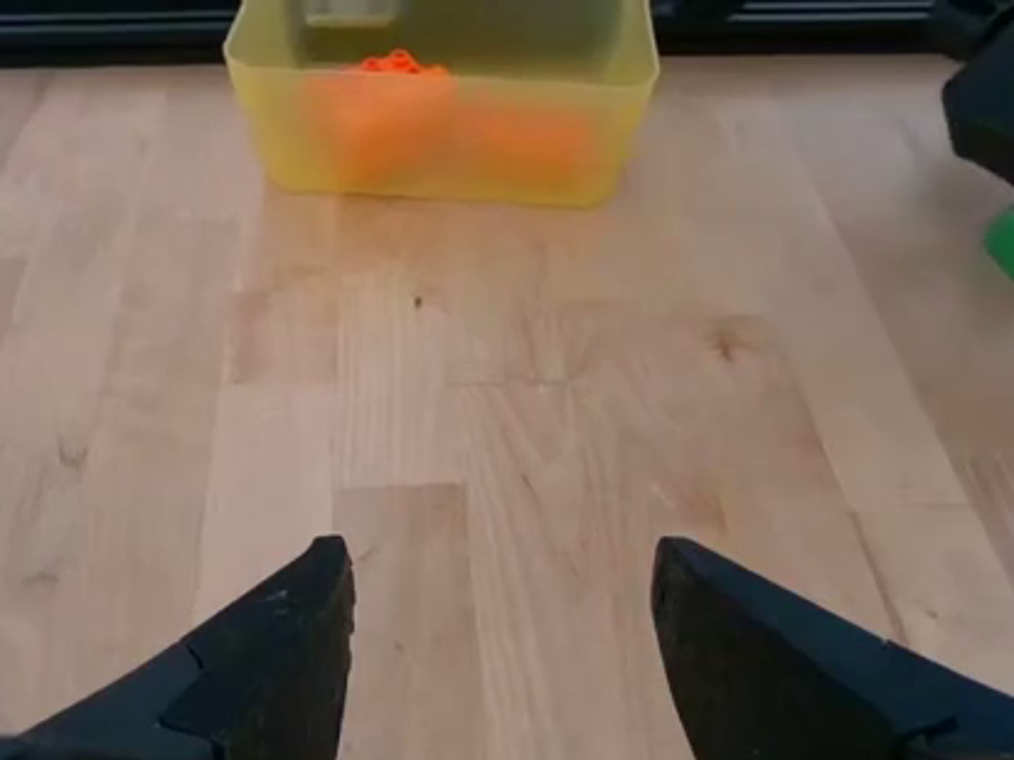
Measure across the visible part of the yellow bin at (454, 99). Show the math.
Real size ≈ 17.1 cm
Edge pixels: (239, 103), (646, 103)
Size in pixels = 646 − 239 = 407 px
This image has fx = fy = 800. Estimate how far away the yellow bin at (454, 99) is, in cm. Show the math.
Distance from the camera = focal length × real size ÷ size in pixels = 800 × 17.1 ÷ 407 = 33.6 cm
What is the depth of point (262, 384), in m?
0.317
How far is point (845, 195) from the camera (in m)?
0.387
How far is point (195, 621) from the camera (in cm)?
26.1
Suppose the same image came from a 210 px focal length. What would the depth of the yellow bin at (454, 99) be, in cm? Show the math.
Distance from the camera = focal length × real size ÷ size in pixels = 210 × 17.1 ÷ 407 = 8.8 cm
